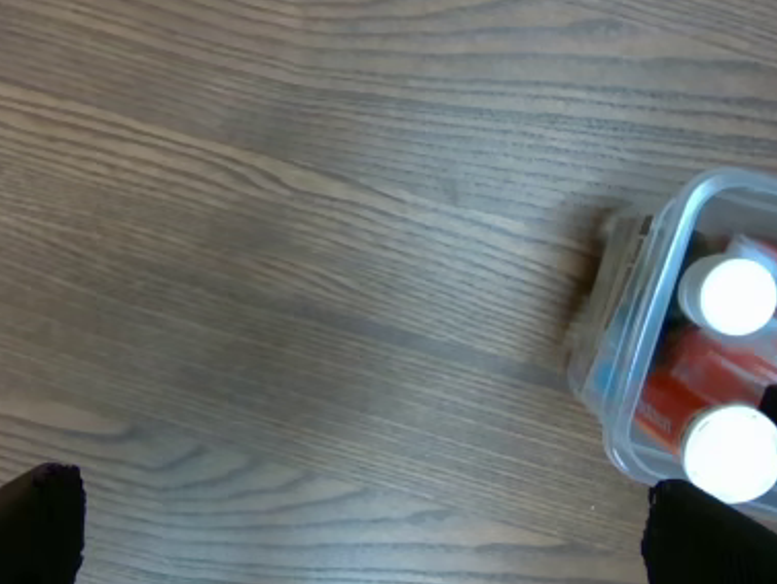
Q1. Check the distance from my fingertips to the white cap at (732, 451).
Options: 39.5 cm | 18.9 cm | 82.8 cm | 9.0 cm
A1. 18.9 cm

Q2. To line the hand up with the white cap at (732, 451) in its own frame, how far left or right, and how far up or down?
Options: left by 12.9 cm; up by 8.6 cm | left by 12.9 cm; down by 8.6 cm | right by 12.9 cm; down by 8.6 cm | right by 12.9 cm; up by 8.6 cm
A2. right by 12.9 cm; down by 8.6 cm

